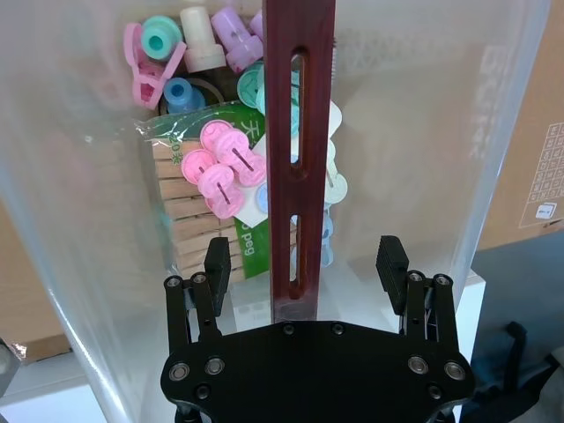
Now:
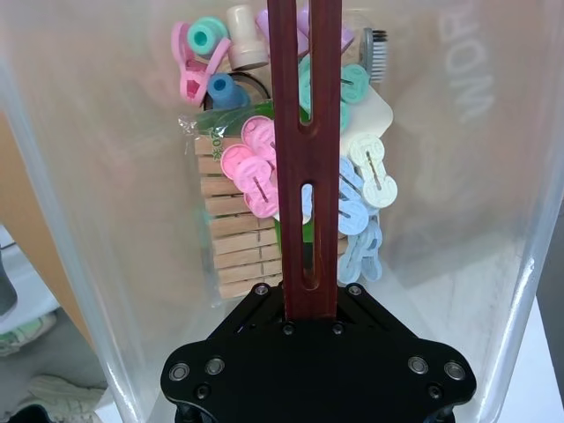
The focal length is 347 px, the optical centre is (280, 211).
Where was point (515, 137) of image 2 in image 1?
[508, 180]
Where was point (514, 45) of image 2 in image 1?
[542, 93]
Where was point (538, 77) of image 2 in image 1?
[548, 129]
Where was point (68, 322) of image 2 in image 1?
out of view
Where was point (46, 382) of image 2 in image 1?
out of view
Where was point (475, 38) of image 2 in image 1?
[515, 75]
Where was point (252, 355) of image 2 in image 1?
on the gripper
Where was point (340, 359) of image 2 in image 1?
on the gripper
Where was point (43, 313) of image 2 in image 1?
out of view
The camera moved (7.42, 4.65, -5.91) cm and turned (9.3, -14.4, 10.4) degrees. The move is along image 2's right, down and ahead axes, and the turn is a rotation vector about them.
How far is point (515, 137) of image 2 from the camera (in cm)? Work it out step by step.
In image 1: (508, 180)
Lens distortion: small
Without the rotation = (508, 180) rotated by (-9.3, 14.4, -10.4) degrees = (649, 177)
Disparity in x = 649 - 515 = 134 px
Pixels from centre = 649 - 280 = 369 px
Depth = (focal length * move right - pixels from centre * move ahead) / disparity = (347 * 7.42 - 369 * (-5.91)) / 134 = (2574.74 - (-2180.79)) / 134 = 4755.53 / 134 = 35.5 cm
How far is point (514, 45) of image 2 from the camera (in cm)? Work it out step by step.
In image 1: (542, 93)
Lens distortion: small
Without the rotation = (542, 93) rotated by (-9.3, 14.4, -10.4) degrees = (662, 70)
Disparity in x = 662 - 514 = 148 px
Pixels from centre = 662 - 280 = 382 px
Depth = (focal length * move right - pixels from centre * move ahead) / disparity = (347 * 7.42 - 382 * (-5.91)) / 148 = (2574.74 - (-2257.62)) / 148 = 4832.36 / 148 = 32.7 cm
